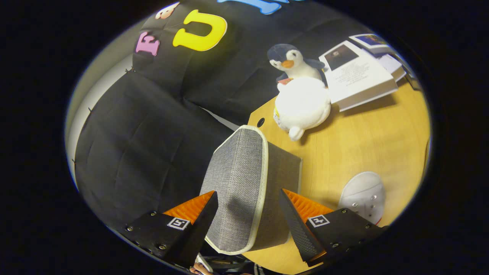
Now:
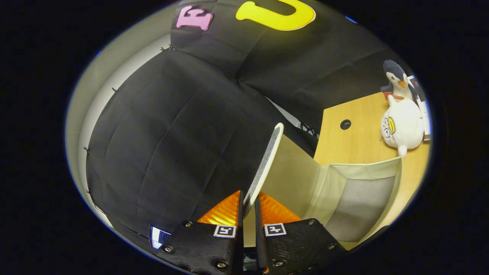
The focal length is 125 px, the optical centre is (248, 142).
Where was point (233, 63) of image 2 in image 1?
[176, 83]
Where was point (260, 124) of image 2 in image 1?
[202, 135]
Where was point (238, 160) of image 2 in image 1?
[185, 166]
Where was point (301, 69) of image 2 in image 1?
[223, 82]
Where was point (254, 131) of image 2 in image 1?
[195, 140]
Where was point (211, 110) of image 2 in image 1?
[161, 125]
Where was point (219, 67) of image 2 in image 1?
[167, 87]
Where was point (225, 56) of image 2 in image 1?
[170, 78]
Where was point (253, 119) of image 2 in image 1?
[194, 130]
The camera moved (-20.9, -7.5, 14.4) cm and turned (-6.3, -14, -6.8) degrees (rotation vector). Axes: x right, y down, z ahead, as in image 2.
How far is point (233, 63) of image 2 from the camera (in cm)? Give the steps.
In image 1: (176, 83)
Lens distortion: too large to triangulate
Estimated depth ~ 69.5 cm
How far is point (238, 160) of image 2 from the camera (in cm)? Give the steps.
In image 1: (185, 166)
Lens distortion: too large to triangulate
Estimated depth ~ 81.6 cm
